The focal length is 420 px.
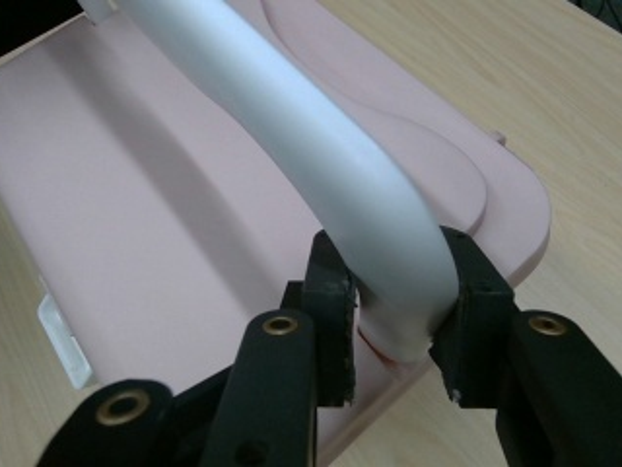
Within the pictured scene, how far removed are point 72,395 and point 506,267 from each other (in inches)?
11.18

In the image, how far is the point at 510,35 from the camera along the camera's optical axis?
34.7 cm

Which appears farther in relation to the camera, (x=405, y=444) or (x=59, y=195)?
(x=405, y=444)

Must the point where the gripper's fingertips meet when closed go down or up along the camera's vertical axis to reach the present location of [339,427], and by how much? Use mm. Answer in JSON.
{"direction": "down", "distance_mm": 40}

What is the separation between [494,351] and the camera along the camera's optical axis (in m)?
0.075

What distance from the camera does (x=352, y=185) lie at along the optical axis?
0.240 feet

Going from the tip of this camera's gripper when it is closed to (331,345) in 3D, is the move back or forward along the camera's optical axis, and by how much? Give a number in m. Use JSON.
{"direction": "back", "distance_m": 0.033}

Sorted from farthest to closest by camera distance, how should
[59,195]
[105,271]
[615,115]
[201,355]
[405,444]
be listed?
[615,115], [405,444], [59,195], [105,271], [201,355]

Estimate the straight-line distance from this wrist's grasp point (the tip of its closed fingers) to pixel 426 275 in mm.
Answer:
35

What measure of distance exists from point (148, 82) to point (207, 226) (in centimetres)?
7.8

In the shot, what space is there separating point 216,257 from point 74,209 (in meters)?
0.063

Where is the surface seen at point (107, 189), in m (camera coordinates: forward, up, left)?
(0.165, 0.016, 0.075)

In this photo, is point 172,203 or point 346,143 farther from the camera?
point 172,203

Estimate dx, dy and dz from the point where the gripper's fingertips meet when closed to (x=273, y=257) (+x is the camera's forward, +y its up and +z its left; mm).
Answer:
(23, -1, 31)

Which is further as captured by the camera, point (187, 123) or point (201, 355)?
point (187, 123)

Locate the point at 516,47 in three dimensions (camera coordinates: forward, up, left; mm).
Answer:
(341, 158, -174)

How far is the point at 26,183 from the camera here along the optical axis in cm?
17.3

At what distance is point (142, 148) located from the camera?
17.1 cm

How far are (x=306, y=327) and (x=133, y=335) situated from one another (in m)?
0.076

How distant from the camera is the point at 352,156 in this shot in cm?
7.3

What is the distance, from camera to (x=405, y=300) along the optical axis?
80mm

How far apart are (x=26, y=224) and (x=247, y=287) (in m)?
0.093

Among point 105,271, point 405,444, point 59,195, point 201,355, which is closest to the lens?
point 201,355

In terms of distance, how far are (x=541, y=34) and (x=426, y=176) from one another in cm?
29.2

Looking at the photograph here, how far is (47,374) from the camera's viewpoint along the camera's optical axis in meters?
0.297

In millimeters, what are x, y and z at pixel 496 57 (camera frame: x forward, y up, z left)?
(341, 148, -156)

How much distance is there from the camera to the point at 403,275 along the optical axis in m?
0.076
